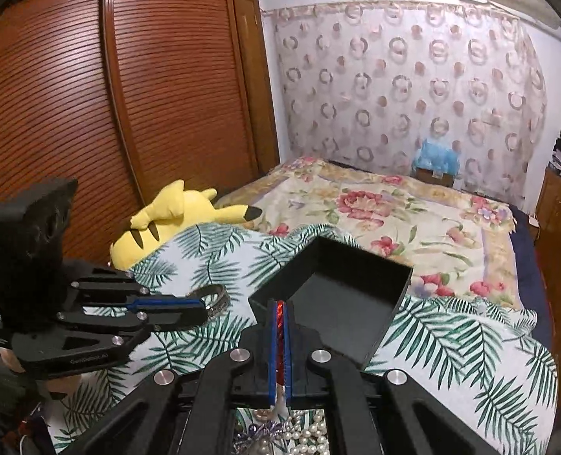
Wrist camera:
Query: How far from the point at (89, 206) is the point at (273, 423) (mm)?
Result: 967 mm
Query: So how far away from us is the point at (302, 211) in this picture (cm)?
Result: 104 cm
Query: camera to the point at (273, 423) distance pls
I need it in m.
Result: 0.16 m
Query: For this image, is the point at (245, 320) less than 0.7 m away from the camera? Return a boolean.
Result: true
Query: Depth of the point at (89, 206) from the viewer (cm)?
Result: 73 cm
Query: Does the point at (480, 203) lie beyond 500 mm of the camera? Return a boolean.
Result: true
